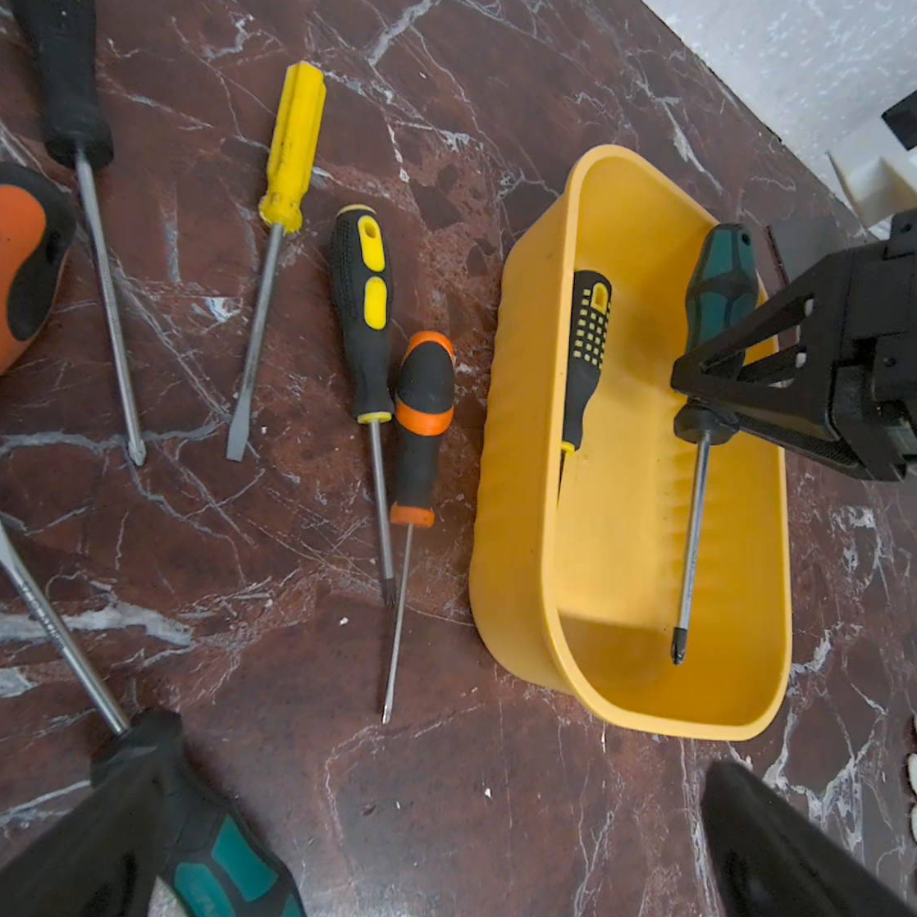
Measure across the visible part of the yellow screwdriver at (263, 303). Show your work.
Real size: about 15.9 cm
Opposite edges: (234, 460), (308, 64)
Size in pixels = sqrt((308 - 234)^2 + (460 - 64)^2) = 403 px
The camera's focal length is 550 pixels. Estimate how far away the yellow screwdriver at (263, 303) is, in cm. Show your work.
Depth = focal length * real size / size in pixels = 550 * 15.9 / 403 = 21.7 cm
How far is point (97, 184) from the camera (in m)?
0.198
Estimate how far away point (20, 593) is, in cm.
15.7
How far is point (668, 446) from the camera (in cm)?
34.3
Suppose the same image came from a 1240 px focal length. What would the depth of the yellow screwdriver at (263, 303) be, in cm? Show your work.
Depth = focal length * real size / size in pixels = 1240 * 15.9 / 403 = 48.9 cm
